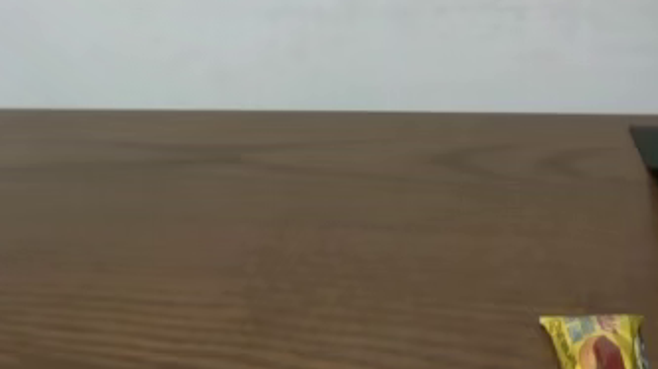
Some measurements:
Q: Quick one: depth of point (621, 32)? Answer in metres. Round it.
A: 0.59 m
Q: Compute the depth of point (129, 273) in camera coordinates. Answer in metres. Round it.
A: 0.43 m
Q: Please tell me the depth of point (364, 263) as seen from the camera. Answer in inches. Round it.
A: 16 in
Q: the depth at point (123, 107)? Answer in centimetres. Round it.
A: 74 cm
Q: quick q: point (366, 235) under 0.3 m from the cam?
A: No
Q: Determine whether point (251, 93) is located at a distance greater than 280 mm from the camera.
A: Yes
